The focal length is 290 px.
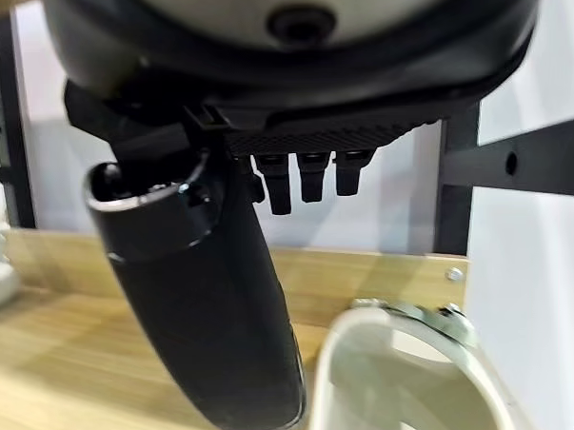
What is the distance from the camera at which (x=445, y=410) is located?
191 mm

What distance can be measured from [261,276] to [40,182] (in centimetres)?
70.6

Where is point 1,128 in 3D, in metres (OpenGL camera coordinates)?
(-0.543, 0.164, -0.540)

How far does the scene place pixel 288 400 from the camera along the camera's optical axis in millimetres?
90

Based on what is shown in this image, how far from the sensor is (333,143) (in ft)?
0.26

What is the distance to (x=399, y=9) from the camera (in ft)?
0.14

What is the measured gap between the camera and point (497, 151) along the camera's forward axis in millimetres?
96

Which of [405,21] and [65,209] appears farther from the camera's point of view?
[65,209]

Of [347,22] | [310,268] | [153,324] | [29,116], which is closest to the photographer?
[347,22]

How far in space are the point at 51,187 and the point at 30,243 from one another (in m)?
0.13

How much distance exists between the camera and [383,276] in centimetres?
31.4

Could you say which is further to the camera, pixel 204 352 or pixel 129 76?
pixel 204 352

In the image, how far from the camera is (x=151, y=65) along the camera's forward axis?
0.05 m

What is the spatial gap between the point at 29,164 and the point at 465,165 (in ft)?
2.46

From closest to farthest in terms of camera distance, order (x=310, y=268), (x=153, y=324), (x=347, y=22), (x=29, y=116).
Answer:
(x=347, y=22), (x=153, y=324), (x=310, y=268), (x=29, y=116)

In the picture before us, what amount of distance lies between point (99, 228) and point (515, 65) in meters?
0.09

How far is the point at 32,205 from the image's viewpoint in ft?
1.93

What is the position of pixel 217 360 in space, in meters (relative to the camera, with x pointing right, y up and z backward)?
(-0.018, -0.037, -0.073)

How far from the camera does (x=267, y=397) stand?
85 millimetres

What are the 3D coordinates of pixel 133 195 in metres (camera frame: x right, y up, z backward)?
(-0.033, 0.004, -0.062)

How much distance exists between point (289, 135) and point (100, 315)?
1.486 feet

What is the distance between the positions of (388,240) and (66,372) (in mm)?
403

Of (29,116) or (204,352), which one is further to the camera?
(29,116)
